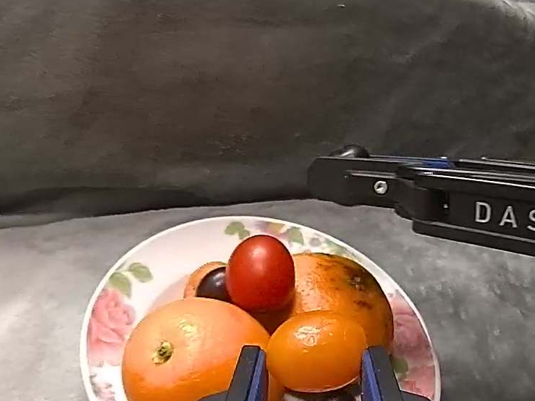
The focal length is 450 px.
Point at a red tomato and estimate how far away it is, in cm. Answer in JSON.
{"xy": [260, 268], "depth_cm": 18.1}
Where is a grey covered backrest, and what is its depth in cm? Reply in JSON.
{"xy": [23, 52], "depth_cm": 18.8}
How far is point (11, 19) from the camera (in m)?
0.17
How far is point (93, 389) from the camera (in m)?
0.17
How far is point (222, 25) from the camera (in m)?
0.24
